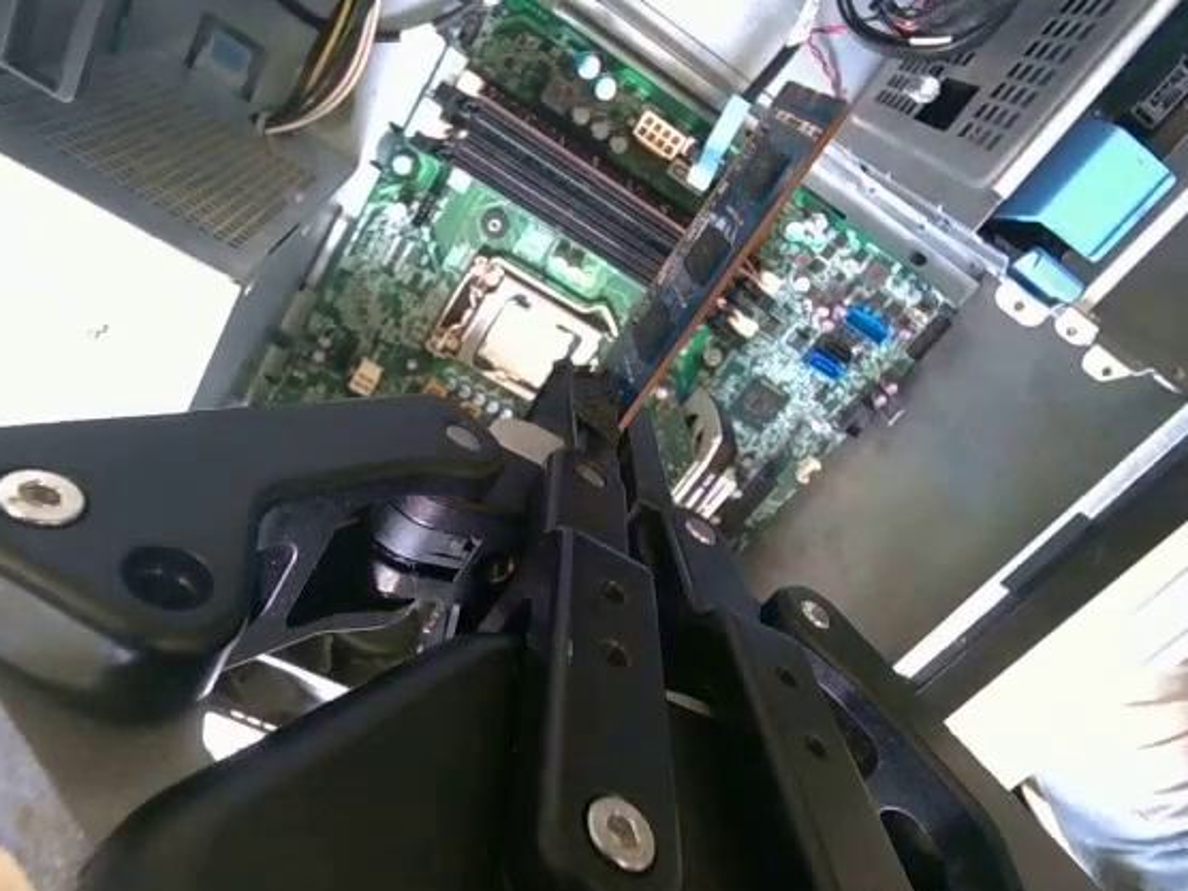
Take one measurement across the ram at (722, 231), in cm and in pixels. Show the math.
Physical span ≈ 5.9 cm
Opposite edges: (618, 379), (820, 93)
Span in the image = sqrt((820 - 618)^2 + (379 - 93)^2) = 350 px
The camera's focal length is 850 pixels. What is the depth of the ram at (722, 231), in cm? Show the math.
Distance from the camera = focal length * physical span / span in the image = 850 * 5.9 / 350 = 14.3 cm
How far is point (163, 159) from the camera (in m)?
0.254
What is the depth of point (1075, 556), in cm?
25.4
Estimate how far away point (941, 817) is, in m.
0.092
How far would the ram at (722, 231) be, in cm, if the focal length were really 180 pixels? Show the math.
Distance from the camera = focal length * physical span / span in the image = 180 * 5.9 / 350 = 3.0 cm
